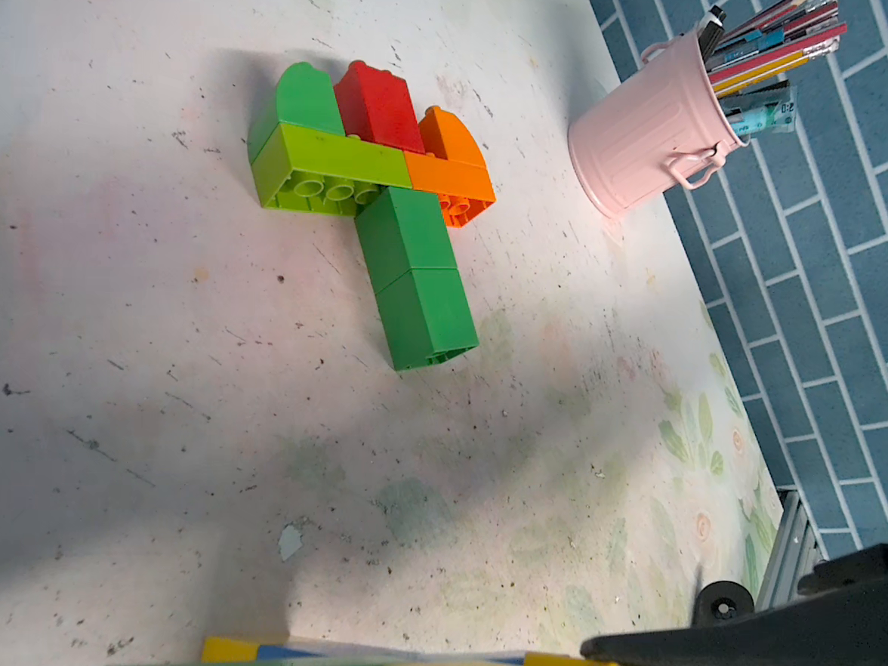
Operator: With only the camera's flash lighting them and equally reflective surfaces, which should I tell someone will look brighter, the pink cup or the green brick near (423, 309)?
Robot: The green brick
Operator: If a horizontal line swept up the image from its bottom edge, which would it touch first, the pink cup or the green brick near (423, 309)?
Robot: The green brick
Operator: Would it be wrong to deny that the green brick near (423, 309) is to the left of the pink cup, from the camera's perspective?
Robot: Yes
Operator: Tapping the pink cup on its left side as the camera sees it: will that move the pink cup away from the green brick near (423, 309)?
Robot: Yes
